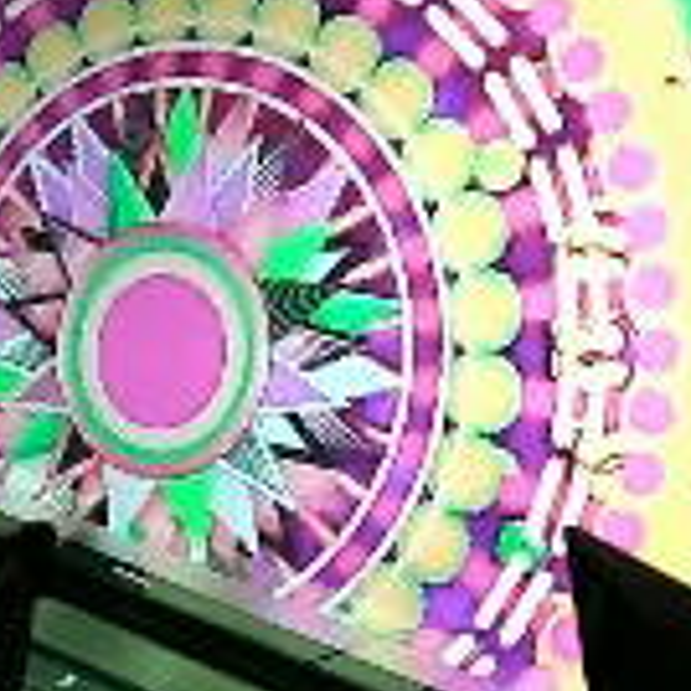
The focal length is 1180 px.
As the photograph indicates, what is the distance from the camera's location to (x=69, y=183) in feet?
2.030

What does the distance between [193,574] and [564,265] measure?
0.239m

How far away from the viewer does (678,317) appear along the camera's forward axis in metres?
0.505

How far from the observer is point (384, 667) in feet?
1.813

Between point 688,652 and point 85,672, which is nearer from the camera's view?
point 688,652

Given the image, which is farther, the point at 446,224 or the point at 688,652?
the point at 446,224

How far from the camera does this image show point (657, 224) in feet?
1.667

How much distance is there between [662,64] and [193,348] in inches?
9.93

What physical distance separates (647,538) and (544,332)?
0.323 ft

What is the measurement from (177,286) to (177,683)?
20.3 centimetres

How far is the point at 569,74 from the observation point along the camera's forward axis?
522 mm

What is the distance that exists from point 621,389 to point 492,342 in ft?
0.196

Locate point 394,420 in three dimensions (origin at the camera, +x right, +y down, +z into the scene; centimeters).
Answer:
(2.3, 3.5, 55.2)

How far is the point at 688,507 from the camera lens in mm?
503

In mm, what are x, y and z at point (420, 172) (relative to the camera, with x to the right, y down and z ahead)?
(34, -78, 546)

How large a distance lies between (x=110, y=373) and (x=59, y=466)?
6.0 cm

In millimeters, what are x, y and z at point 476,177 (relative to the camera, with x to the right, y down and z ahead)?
(58, -74, 536)

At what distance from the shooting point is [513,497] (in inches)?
20.91

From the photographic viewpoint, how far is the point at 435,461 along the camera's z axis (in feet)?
1.787

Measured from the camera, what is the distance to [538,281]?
52.8 centimetres
